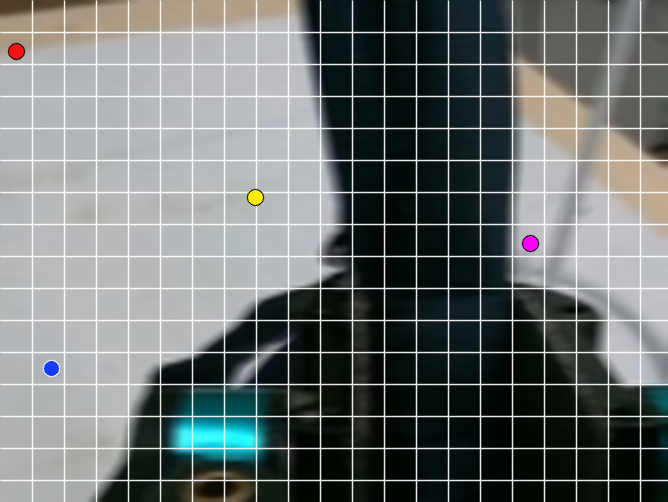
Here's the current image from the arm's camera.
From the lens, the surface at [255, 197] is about 42.4 cm away.
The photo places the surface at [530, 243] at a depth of 40.6 cm.
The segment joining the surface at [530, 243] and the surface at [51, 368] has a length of 23.0 cm.
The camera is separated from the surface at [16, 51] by 55.8 cm.
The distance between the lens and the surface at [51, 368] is 32.6 cm.
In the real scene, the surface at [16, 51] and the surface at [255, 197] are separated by 23.9 cm, point to point.
